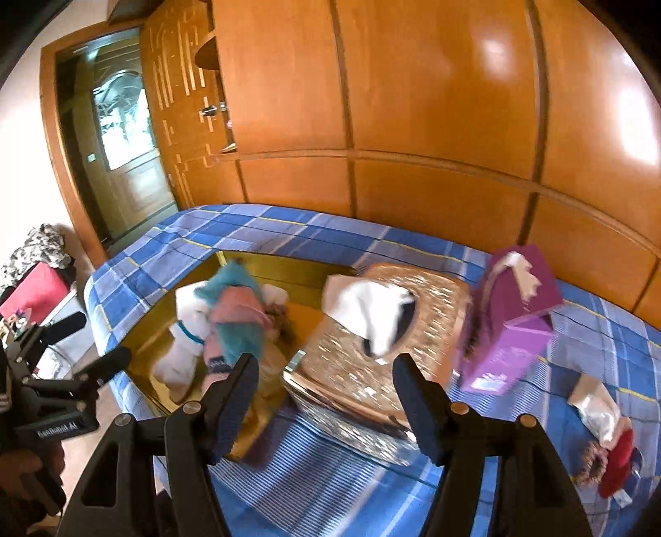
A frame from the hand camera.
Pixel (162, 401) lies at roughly 26.2 cm from the camera.
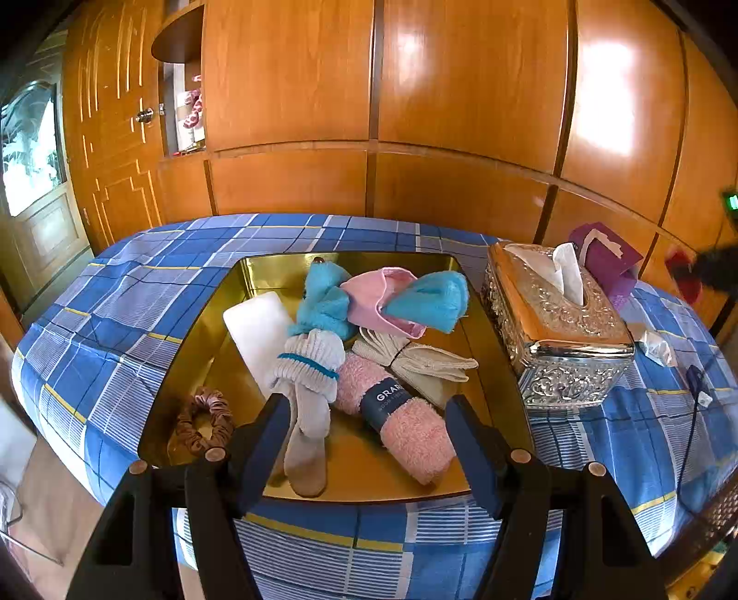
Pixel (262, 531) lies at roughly 15.2 cm from the camera.
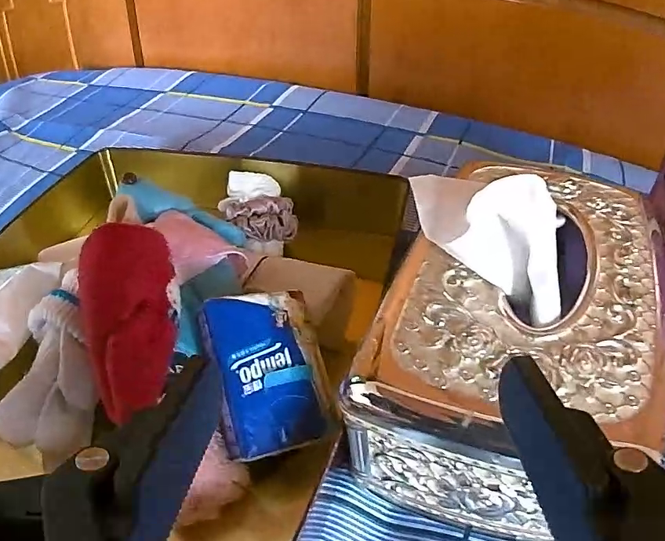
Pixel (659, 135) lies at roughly 42.9 cm from the camera.
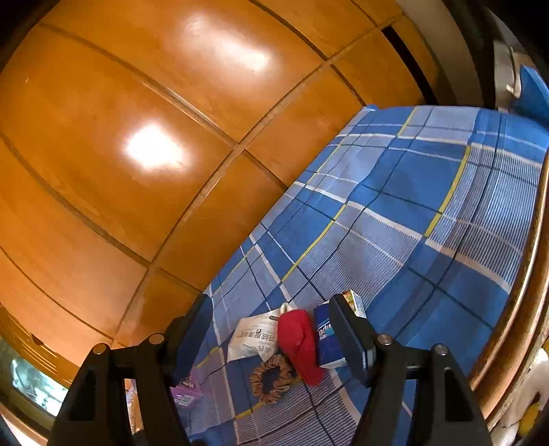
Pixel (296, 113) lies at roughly 48.1 cm from the camera.
